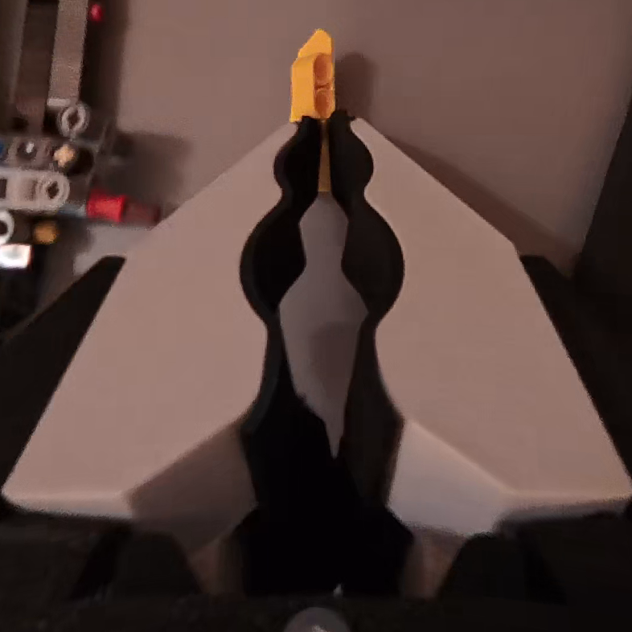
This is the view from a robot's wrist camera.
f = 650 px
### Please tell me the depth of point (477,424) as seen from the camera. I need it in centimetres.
I'd estimate 7.5 centimeters.

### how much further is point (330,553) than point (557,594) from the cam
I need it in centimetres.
Point (330,553) is 9.8 centimeters farther back.

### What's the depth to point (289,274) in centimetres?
I'd say 10.7 centimeters.

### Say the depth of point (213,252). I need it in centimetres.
9.7 centimeters or so.

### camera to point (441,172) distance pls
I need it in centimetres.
Estimated at 15.6 centimeters.

